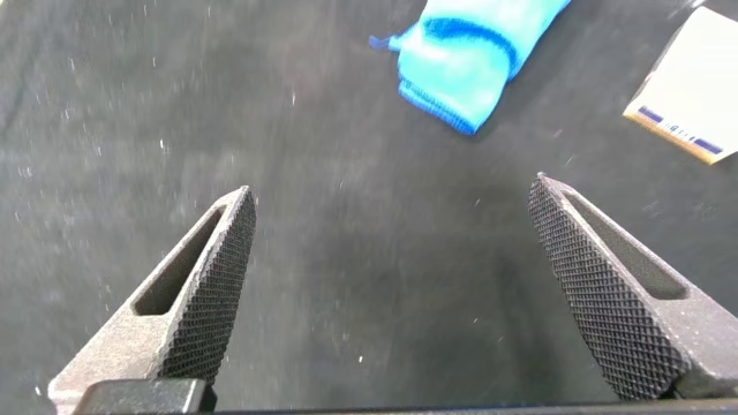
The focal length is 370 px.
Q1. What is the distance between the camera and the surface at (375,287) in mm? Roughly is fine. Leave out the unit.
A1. 230

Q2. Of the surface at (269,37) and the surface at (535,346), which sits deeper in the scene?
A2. surface at (269,37)

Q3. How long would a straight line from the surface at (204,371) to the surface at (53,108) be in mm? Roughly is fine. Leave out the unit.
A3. 297

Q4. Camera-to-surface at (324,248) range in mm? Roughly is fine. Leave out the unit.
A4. 239

